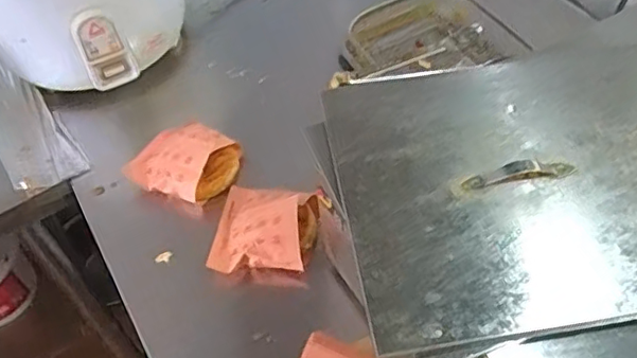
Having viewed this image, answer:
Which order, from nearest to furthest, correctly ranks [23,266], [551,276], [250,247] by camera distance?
[551,276] < [250,247] < [23,266]

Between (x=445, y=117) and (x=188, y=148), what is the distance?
1.155ft

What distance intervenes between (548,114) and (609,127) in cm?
5.1

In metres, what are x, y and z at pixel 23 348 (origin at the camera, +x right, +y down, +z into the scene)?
(-0.550, 0.318, 1.165)

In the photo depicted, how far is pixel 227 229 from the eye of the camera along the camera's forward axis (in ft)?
2.439

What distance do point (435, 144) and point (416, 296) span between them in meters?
0.139

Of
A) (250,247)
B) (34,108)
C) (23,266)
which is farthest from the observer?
(23,266)

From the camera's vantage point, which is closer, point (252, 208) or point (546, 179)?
point (546, 179)

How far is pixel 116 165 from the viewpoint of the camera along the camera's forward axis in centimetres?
81.2

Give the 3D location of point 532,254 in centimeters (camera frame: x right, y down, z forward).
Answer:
(16.1, 5.7, 47.0)

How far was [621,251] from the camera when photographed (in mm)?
467

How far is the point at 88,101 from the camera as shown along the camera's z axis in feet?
2.956

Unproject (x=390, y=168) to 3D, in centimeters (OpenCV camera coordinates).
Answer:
(6.0, -0.8, 51.9)

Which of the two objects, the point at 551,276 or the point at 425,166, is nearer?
the point at 551,276

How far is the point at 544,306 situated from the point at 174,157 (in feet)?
1.577

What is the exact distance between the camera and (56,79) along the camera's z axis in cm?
86.0

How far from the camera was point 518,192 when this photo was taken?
0.497 meters

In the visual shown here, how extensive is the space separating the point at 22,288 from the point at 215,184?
1.984 ft

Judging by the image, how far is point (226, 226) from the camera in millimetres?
750

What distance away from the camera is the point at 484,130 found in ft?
1.759

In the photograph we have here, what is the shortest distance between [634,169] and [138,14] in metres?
0.623

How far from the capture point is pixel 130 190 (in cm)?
80.1

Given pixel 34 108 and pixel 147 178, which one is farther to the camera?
pixel 34 108
